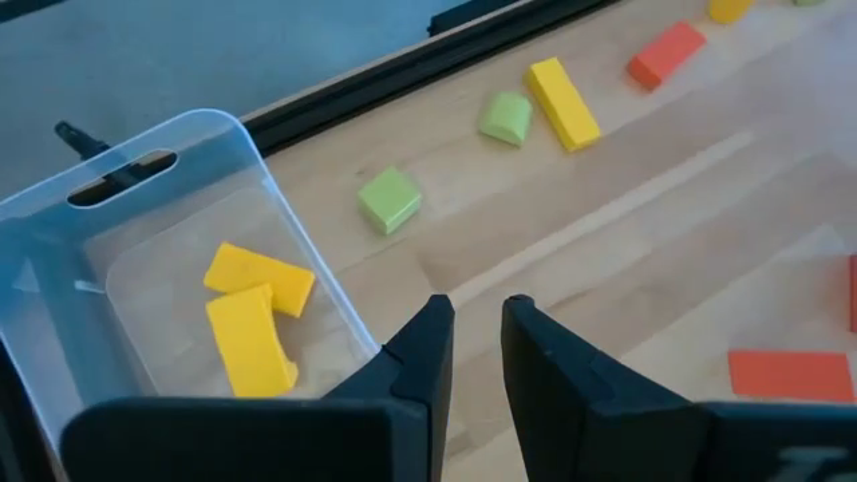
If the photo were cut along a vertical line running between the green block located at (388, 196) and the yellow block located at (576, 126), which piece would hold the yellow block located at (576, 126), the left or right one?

right

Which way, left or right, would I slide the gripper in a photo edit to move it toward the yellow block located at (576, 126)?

right

